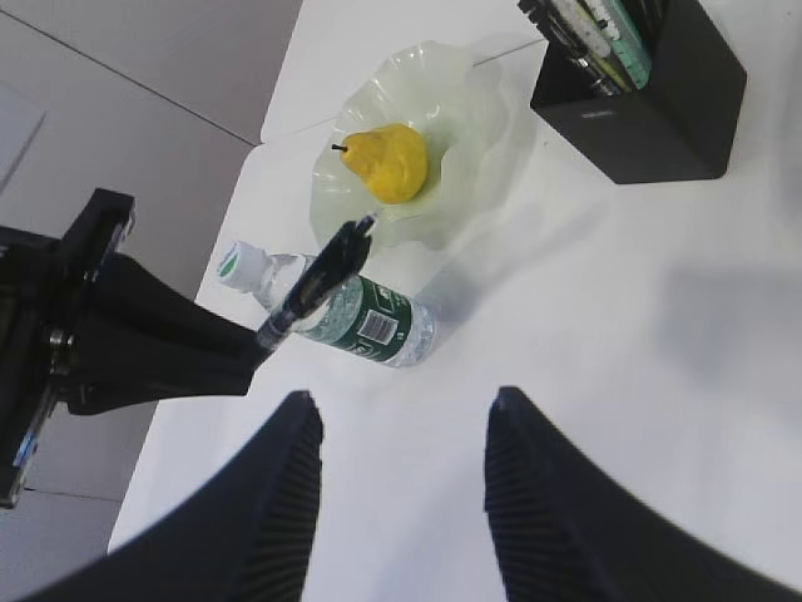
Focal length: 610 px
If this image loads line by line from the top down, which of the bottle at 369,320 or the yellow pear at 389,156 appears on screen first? the yellow pear
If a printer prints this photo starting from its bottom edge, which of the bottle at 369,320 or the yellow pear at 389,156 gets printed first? the bottle
